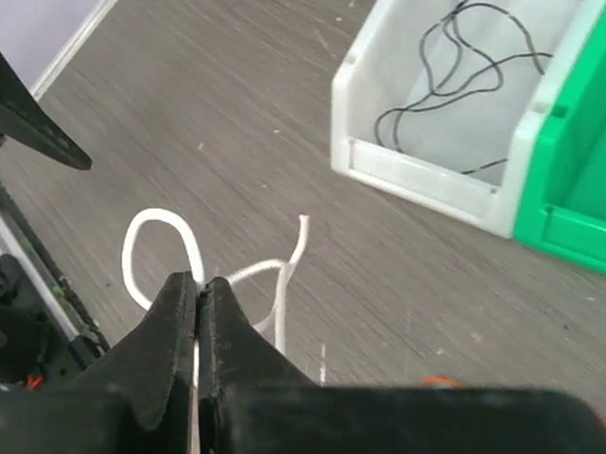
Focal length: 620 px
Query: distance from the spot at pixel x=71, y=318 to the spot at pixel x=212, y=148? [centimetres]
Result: 19.0 centimetres.
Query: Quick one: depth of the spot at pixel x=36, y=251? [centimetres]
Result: 55.2 centimetres.
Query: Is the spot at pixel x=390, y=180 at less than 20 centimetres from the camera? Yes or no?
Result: No.
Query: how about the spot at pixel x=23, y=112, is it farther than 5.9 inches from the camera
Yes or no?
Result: Yes.
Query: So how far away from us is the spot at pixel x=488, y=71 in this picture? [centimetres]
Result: 42.2 centimetres.
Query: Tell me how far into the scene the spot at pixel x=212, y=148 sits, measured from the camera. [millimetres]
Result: 502 millimetres.
